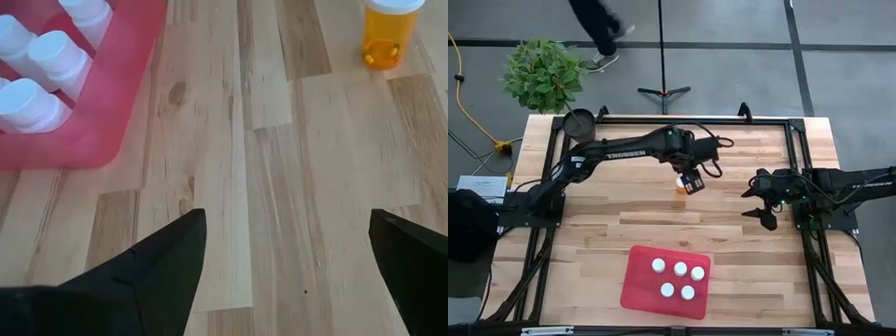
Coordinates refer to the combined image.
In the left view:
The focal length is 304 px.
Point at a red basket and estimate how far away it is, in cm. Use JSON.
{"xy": [120, 111], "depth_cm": 28.4}
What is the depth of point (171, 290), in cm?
7.5
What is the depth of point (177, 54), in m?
0.333
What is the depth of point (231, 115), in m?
0.282
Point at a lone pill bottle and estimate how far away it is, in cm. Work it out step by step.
Location: (388, 33)
Opposite edges: (363, 32), (410, 35)
Apparent size = √((410 - 363)² + (35 - 32)²) = 47 px
Real size ≈ 3.8 cm
Depth = focal length · real size / apparent size = 304 · 3.8 / 47 = 24.6 cm
